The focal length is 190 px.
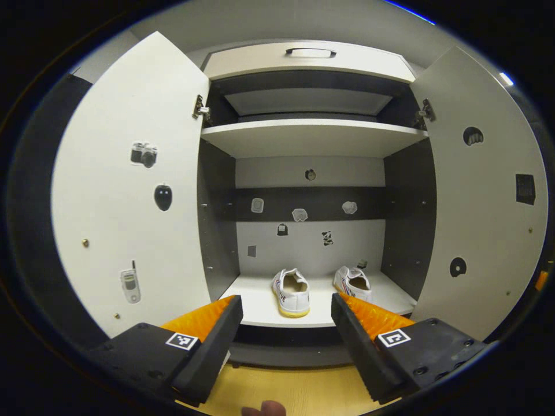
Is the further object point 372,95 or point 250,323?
point 372,95

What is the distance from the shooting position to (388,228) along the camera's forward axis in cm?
49.8

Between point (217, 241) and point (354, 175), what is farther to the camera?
point (354, 175)

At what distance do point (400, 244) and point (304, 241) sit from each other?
290 millimetres

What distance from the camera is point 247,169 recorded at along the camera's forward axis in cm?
56.7

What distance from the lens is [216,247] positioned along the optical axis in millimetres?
426

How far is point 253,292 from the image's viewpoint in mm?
458

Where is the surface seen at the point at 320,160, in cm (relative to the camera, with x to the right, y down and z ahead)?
(13.1, -16.5, 54.0)

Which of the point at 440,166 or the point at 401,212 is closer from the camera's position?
the point at 440,166

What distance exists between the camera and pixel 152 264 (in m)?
0.194

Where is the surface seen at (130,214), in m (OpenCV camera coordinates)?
(-0.173, 0.008, 0.168)

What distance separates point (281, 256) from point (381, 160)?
1.588 ft

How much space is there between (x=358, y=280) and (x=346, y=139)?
0.381 metres

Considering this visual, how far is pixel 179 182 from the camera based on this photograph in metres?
0.269

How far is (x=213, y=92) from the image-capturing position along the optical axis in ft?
1.128

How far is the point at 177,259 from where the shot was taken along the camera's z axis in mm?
253

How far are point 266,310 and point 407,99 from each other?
68.0cm

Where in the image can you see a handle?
(310, 53)
